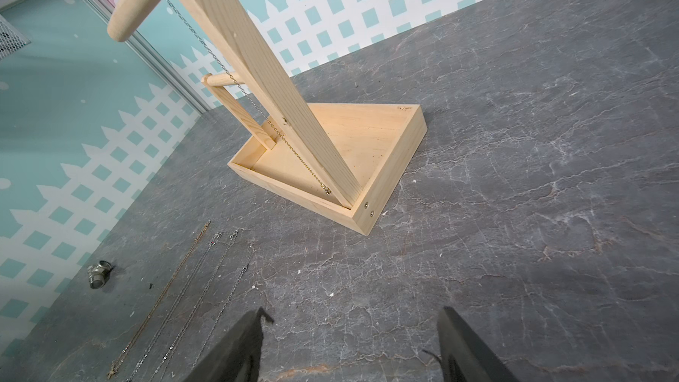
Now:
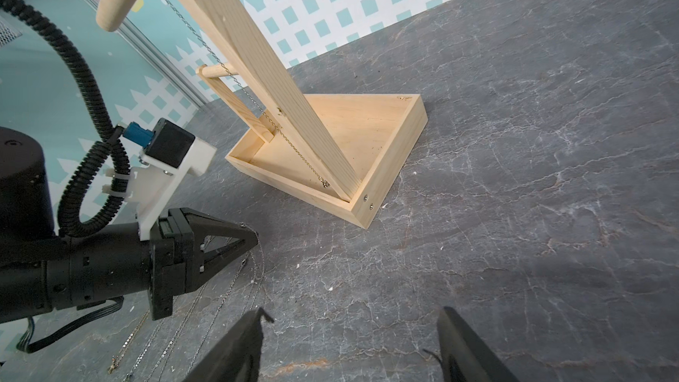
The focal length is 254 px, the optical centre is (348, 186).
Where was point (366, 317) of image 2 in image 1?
[366, 323]
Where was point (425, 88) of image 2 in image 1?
[424, 98]
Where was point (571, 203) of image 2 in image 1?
[566, 212]
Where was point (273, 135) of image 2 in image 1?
[275, 142]
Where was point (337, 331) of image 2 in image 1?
[338, 337]
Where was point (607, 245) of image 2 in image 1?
[600, 252]
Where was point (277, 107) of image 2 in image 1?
[282, 116]
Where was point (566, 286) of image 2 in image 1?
[562, 292]
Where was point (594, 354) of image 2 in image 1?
[589, 359]
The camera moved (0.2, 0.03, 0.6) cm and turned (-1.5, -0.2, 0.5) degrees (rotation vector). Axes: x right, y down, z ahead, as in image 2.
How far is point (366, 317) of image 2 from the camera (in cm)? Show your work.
In image 1: (366, 323)
Lens distortion: small, but non-square pixels can throw off triangulation
Depth ≈ 21.7 cm
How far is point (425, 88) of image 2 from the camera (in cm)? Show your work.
In image 1: (424, 98)
Lens distortion: small
Corrected for the turn = (424, 98) rotated by (1.5, 0.2, -0.5) degrees = (425, 90)
Parallax in y = 90 - 88 = 2 px, too small to triangulate
Depth ≈ 34.8 cm
